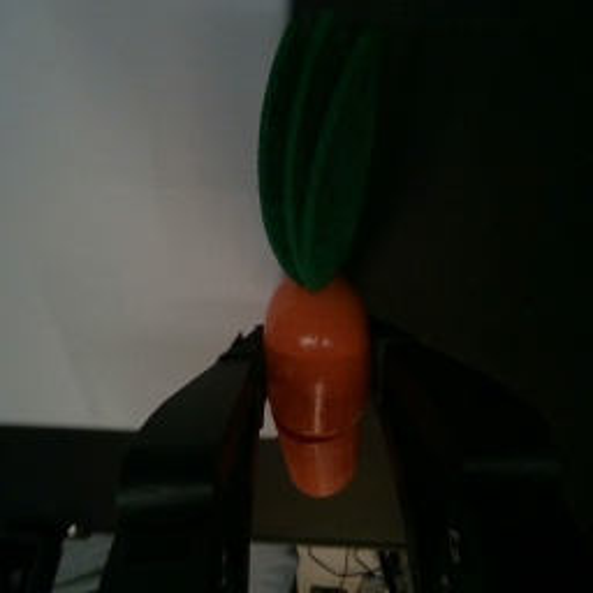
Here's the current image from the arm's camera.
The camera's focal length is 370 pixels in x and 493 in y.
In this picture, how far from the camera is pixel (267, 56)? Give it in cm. 10.2 cm.
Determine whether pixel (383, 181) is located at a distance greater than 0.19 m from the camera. No.
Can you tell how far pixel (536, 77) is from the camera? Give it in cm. 10.2 cm.
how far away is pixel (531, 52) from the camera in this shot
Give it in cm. 10.0 cm.
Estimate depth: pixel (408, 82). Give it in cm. 10.5 cm.
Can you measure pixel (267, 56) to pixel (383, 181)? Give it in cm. 4.6 cm.
